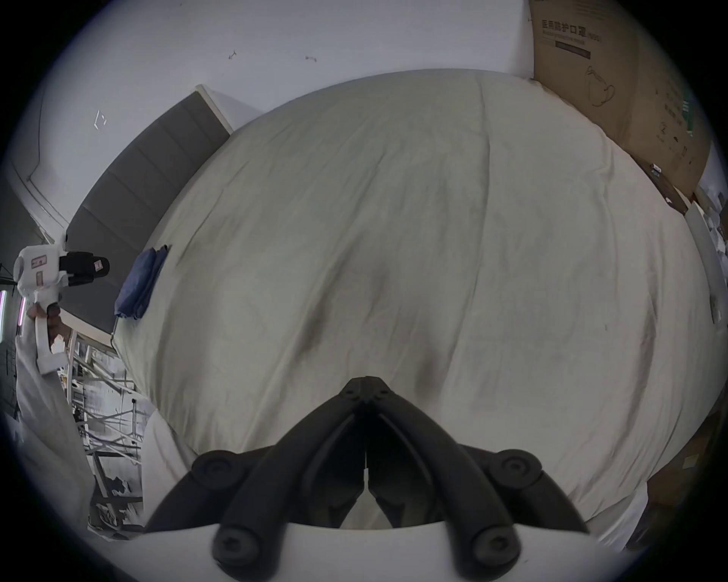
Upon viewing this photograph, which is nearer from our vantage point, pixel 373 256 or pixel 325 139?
pixel 373 256

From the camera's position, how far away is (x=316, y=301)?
187mm

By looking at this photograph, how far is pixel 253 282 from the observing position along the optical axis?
22.2cm

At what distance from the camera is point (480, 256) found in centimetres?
16.3

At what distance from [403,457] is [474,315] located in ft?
0.39

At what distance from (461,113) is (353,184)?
0.886 ft

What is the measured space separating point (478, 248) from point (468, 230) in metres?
0.02

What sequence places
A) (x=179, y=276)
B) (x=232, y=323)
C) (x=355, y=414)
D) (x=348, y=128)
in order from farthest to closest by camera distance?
(x=348, y=128) > (x=179, y=276) > (x=232, y=323) > (x=355, y=414)

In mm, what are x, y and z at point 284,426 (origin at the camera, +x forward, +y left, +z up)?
(148, 66, -111)

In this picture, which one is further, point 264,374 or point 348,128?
point 348,128

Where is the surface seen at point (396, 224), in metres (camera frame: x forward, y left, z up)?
(0.200, -0.032, 0.065)

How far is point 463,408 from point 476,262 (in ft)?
0.38

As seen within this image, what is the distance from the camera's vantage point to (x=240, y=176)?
382mm

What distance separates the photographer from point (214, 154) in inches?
27.85

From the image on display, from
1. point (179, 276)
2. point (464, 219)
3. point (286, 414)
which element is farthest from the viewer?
point (179, 276)

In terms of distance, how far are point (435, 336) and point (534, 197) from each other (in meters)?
0.19

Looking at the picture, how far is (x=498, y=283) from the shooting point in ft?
0.49

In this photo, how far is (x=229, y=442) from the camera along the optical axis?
0.15 m

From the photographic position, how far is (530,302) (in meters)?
0.14

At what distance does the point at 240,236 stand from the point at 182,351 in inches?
7.22

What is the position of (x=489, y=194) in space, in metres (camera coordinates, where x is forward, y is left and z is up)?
(0.186, -0.131, 0.101)

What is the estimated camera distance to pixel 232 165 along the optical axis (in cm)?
45.6

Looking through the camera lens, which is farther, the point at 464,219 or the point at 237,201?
the point at 237,201
